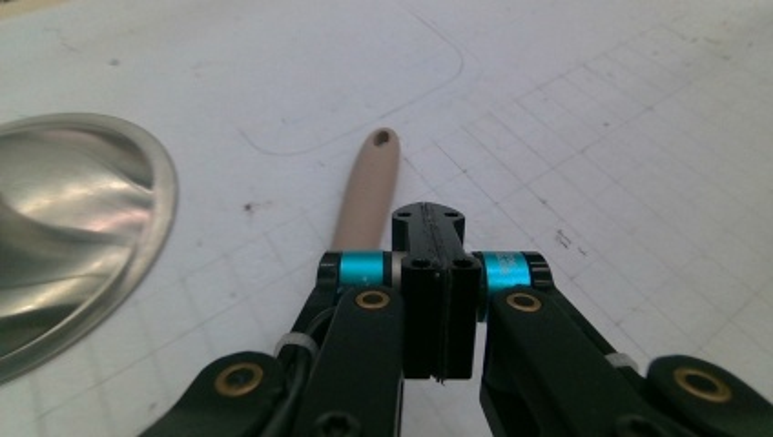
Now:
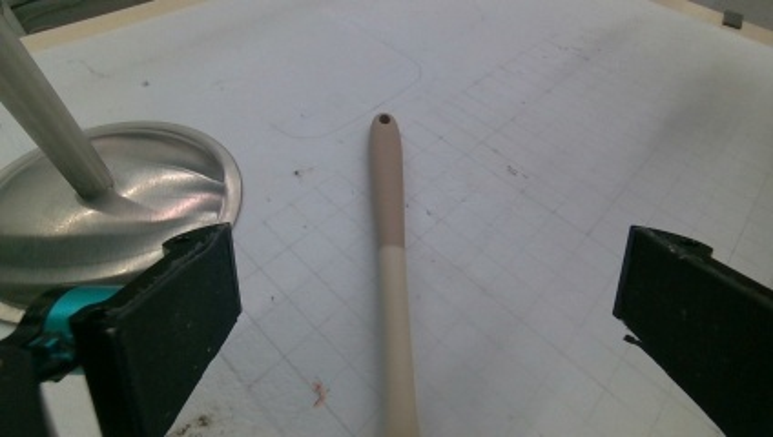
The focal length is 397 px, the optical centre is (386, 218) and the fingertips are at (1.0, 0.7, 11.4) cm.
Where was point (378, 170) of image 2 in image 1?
[351, 219]
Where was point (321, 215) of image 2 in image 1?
[260, 279]
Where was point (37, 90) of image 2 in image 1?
out of view
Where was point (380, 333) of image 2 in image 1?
out of view
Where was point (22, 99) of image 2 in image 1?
out of view
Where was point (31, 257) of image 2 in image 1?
out of view
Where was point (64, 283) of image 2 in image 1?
out of view
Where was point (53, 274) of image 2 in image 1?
out of view
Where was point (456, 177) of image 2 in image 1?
[472, 241]
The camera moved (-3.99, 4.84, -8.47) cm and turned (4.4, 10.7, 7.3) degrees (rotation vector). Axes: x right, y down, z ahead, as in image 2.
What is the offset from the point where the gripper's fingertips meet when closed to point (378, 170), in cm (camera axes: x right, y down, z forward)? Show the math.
Match in image 1: (351, 219)
Lens distortion: small
With the camera's turn undone = (351, 219) rotated by (-4.4, -10.7, -7.3) degrees = (276, 260)
Parallax in x = 276 - 378 = -102 px
Pixels from centre = 276 - 386 = -110 px
Depth = (focal length × move right - pixels from centre × move ahead) / parallax = (397 × (-3.99) - (-110) × (-8.47)) / (-102) = (-1584.03 - 931.7) / (-102) = -2515.73 / (-102) = 24.7 cm
Right of the camera = (x - centre x) × depth / focal length = (378 - 386) × 24.7 / 397 = -0.5 cm
Down from the camera = (y - centre y) × depth / focal length = (170 - 218) × 24.7 / 397 = -3.0 cm
From the fingertips = (right, down, depth) - fingertips = (-0.5, -3.0, 24.7) - (1.0, 0.7, 11.4) = (-1.5, -3.7, 13.3) cm
If I closed now, would that point be between the fingertips? no
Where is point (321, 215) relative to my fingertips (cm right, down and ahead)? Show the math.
Match in image 1: (260, 279)
Lens distortion: small
With the camera's turn undone = (260, 279) rotated by (-4.4, -10.7, -7.3) degrees = (181, 339)
Parallax in x = 181 - 321 = -140 px
Pixels from centre = 181 - 386 = -205 px
Depth = (focal length × move right - pixels from centre × move ahead) / parallax = (397 × (-3.99) - (-205) × (-8.47)) / (-140) = (-1584.03 - 1736.35) / (-140) = -3320.38 / (-140) = 23.7 cm
Right of the camera = (x - centre x) × depth / focal length = (321 - 386) × 23.7 / 397 = -3.9 cm
Down from the camera = (y - centre y) × depth / focal length = (215 - 218) × 23.7 / 397 = -0.2 cm
From the fingertips = (right, down, depth) - fingertips = (-3.9, -0.2, 23.7) - (1.0, 0.7, 11.4) = (-4.9, -0.9, 12.3) cm
If I closed now, would that point be between the fingertips? no
